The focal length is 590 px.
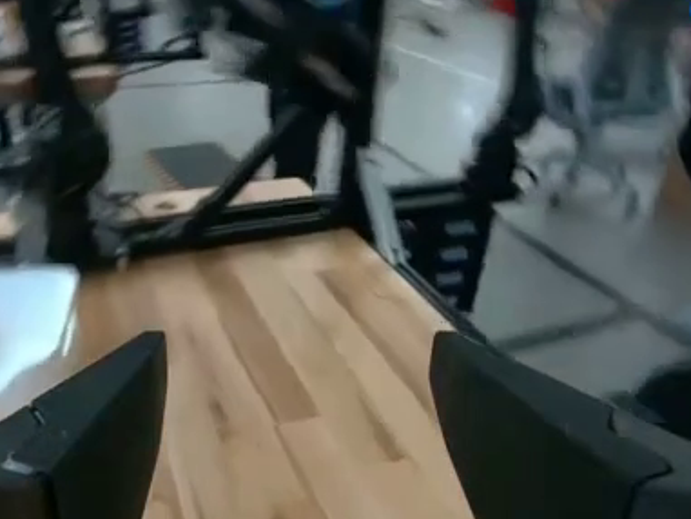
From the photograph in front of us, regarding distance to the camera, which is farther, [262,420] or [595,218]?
[595,218]

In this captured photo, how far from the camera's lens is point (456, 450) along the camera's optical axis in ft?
0.328

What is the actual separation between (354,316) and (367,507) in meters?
0.249

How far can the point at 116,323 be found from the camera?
0.594 meters

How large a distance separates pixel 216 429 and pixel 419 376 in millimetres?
206

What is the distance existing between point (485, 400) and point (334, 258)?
68.2 centimetres

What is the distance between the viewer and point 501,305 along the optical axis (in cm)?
262.6

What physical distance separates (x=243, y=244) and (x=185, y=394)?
0.996ft

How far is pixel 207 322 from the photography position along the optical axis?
619 millimetres

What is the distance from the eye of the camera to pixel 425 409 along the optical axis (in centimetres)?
54.3

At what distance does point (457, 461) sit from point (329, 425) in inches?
16.82

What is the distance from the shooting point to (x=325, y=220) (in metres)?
0.829

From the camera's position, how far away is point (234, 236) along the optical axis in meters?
0.773

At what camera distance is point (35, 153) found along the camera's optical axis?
0.599 meters

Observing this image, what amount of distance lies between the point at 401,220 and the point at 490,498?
2.662ft

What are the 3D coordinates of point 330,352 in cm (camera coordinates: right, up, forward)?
(-1.7, -9.4, 59.8)

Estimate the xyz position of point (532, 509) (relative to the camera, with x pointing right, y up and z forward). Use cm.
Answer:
(2.4, -3.3, 8.1)

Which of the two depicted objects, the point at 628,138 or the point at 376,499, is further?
the point at 628,138

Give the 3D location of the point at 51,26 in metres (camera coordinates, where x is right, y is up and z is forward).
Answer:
(-0.290, 0.232, 0.544)

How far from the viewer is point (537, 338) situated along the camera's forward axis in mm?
2457

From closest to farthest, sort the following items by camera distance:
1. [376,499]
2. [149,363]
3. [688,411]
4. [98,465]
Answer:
[98,465]
[149,363]
[376,499]
[688,411]

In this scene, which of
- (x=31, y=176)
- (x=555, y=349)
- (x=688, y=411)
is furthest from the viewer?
(x=555, y=349)

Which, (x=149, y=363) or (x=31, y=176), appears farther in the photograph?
(x=31, y=176)
